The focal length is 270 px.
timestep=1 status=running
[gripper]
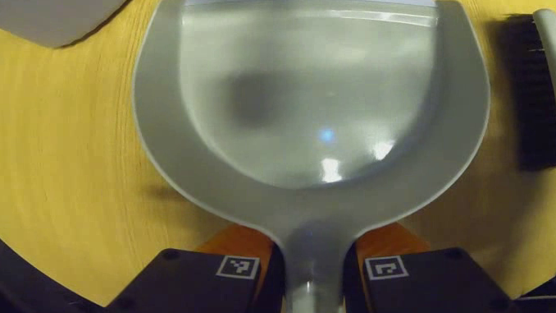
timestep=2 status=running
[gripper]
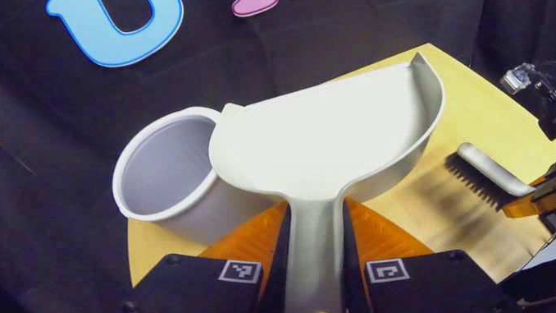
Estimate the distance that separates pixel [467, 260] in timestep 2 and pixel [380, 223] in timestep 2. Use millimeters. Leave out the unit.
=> 49
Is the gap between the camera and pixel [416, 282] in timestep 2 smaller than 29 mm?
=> No.
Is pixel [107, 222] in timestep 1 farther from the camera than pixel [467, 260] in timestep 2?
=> Yes.
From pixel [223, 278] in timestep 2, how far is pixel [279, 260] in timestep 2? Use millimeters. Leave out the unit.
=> 28
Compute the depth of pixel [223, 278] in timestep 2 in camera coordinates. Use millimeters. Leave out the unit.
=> 77
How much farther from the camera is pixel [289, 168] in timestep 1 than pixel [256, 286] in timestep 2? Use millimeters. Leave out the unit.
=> 77
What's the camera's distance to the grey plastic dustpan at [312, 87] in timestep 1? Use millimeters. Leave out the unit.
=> 146
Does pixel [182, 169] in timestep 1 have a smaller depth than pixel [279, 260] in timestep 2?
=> No.
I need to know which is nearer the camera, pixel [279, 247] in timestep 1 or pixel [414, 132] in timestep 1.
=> pixel [279, 247] in timestep 1
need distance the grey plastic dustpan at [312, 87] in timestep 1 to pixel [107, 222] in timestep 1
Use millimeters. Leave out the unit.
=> 191
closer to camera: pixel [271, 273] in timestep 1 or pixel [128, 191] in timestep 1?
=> pixel [271, 273] in timestep 1
